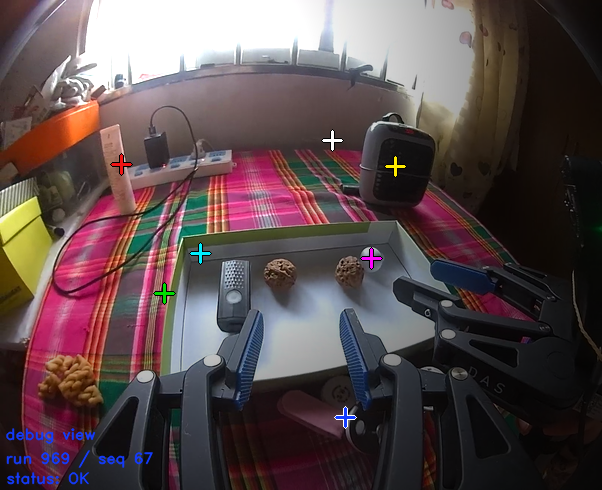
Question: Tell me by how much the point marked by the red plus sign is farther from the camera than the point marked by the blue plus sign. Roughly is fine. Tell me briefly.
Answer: Close to 13 cm.

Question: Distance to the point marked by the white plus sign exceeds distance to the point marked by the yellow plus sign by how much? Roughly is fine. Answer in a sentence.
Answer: It's 29 cm deeper.

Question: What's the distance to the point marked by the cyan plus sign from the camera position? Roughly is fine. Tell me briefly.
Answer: Approximately 23 cm.

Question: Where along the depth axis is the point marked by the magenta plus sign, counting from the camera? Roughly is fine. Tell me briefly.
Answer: Roughly 23 cm.

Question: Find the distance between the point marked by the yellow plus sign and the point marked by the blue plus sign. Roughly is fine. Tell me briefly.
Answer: Somewhere around 31 cm.

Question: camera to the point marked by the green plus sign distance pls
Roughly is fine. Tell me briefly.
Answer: Somewhere near 20 cm.

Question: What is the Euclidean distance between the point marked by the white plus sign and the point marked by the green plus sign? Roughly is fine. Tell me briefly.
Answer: Somewhere around 57 cm.

